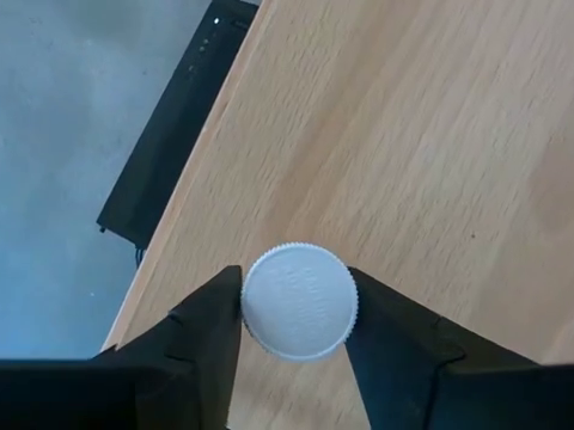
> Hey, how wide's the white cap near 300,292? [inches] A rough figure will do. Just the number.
1
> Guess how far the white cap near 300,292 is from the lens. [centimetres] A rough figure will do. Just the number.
8
